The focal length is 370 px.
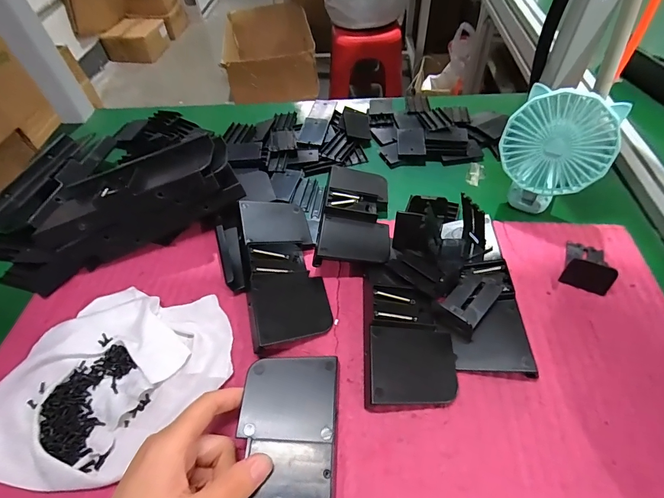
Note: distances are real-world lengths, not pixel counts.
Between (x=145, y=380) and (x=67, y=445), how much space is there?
68 millimetres

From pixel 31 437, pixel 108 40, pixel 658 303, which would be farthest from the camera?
pixel 108 40

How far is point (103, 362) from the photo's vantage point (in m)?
0.325

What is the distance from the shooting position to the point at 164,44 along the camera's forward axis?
228.1 cm

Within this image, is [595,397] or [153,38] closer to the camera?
[595,397]

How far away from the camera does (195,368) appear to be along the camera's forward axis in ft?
1.048

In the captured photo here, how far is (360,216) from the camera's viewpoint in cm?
40.1

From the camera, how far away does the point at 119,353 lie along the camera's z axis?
0.323 metres

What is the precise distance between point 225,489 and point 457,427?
0.563 ft

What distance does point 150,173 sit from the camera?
0.395m

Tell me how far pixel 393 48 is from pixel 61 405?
1589 millimetres

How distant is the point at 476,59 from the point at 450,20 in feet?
2.919

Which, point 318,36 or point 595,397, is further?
point 318,36

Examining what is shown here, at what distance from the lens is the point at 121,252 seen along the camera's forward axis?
0.392 meters

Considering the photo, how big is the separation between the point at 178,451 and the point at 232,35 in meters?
1.837

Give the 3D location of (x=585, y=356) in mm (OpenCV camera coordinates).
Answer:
(214, 91, 310)

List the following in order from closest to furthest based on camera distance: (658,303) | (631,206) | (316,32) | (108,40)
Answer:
(658,303) → (631,206) → (108,40) → (316,32)

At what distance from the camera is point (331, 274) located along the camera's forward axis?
0.372 meters

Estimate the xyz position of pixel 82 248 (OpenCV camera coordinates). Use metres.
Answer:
(-0.252, -0.001, 0.370)

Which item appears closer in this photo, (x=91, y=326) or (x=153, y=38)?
(x=91, y=326)

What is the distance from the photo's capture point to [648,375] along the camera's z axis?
0.976 feet

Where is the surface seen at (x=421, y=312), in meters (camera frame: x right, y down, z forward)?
(0.081, 0.058, 0.332)

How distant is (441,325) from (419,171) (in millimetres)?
224
